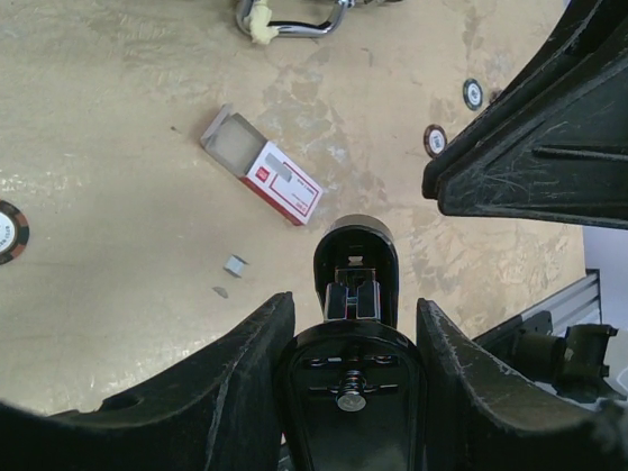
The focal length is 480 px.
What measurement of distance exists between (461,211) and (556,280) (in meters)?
0.668

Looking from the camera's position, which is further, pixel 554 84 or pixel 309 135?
pixel 309 135

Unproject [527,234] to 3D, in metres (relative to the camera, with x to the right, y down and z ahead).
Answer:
(0.311, -0.001, 0.666)

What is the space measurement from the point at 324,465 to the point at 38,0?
1.053ft

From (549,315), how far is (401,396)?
67.0cm

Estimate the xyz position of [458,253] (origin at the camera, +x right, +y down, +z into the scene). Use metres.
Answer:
(0.176, 0.022, 0.567)

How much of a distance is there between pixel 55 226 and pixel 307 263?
19.2 centimetres

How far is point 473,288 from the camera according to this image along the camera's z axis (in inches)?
23.03

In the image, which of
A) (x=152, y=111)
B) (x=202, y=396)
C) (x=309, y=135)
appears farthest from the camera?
(x=309, y=135)

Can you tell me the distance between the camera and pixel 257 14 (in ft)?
1.240

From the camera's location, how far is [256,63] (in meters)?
0.402

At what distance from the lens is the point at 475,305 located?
1.926ft

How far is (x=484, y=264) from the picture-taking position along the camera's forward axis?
599 mm

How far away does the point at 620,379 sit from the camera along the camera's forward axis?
19.01 inches

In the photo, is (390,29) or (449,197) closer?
(449,197)

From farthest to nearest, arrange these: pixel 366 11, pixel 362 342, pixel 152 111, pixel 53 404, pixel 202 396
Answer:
1. pixel 366 11
2. pixel 152 111
3. pixel 53 404
4. pixel 362 342
5. pixel 202 396

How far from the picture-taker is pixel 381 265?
157 mm

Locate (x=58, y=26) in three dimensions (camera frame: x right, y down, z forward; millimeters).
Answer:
(-156, -130, 319)

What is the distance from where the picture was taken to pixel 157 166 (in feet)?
1.167

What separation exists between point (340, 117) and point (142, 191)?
0.195m

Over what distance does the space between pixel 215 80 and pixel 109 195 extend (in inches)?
4.62

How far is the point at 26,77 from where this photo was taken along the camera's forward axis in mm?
309

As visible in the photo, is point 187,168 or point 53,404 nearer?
point 53,404
